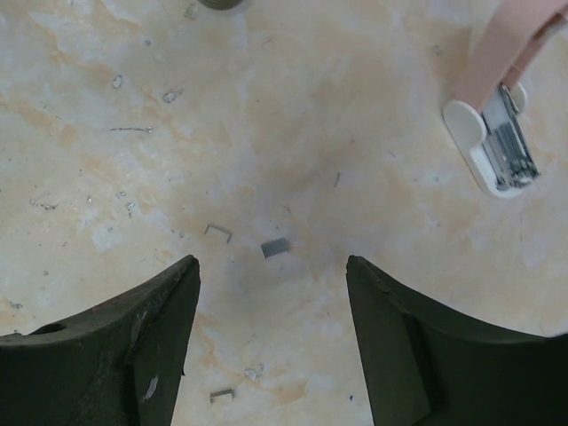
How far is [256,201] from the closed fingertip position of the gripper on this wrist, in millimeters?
42

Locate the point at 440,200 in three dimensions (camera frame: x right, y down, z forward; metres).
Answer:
(0.087, -0.009, 0.192)

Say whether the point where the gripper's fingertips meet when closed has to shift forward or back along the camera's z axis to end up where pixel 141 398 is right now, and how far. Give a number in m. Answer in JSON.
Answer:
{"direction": "back", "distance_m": 0.065}

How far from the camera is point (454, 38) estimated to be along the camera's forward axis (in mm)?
176

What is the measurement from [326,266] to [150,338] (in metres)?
0.116

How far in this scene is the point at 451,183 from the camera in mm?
191

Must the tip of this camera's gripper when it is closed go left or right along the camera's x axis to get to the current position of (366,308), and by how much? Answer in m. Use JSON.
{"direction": "right", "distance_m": 0.032}

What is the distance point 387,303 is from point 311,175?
0.097 meters

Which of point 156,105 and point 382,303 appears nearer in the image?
point 382,303

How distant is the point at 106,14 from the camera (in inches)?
6.06

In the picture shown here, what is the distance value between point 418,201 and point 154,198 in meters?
0.139

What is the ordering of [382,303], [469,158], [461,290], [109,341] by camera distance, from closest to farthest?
[109,341] < [382,303] < [469,158] < [461,290]

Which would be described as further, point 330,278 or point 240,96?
point 330,278

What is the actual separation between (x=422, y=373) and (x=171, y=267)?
8.9 cm

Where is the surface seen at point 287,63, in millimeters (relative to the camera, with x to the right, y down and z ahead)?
(2, -74, 168)

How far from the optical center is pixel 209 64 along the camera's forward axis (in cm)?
16.3

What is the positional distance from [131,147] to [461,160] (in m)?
0.172

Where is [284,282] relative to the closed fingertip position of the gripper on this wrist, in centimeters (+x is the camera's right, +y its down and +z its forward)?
(0.4, 1.6, 4.0)

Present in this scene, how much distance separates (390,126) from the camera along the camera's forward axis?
0.592 ft

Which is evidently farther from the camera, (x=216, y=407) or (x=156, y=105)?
(x=216, y=407)

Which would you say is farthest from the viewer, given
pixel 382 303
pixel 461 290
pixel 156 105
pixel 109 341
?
pixel 461 290

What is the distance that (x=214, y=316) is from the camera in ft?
0.615

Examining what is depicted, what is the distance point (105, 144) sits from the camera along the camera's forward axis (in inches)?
6.46

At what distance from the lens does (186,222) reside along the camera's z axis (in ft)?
0.578

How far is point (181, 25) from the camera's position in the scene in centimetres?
15.9

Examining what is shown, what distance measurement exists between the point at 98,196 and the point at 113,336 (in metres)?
0.117

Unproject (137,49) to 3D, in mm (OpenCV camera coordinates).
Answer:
(-67, -76, 158)
